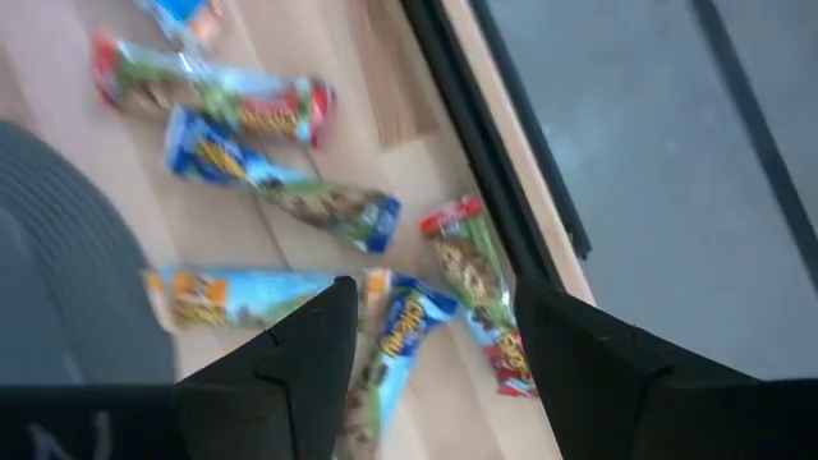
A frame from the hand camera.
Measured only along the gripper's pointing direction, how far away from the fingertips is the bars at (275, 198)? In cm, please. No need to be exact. 12
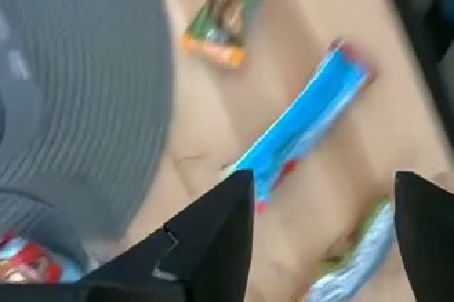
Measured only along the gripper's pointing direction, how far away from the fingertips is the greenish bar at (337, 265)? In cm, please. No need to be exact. 15
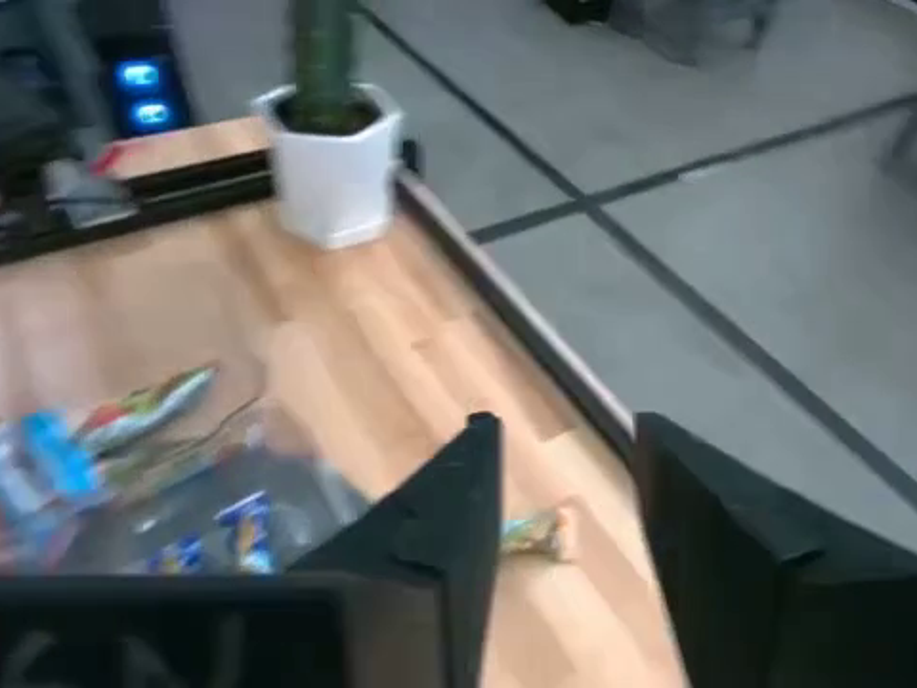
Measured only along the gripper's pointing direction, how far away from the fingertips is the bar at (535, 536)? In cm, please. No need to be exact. 31
